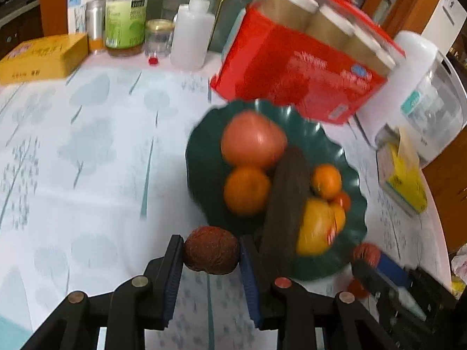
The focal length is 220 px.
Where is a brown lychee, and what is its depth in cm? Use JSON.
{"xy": [209, 260], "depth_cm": 11.0}
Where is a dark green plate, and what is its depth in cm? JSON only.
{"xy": [199, 164], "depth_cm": 21.1}
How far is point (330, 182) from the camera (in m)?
0.218
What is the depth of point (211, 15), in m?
0.261
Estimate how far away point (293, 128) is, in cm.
29.1
